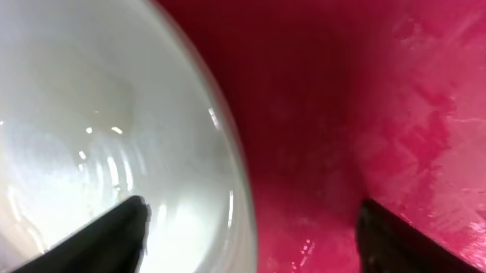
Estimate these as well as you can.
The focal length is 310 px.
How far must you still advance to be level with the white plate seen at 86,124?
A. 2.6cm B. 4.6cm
A
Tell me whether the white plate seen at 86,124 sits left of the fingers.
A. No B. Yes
B
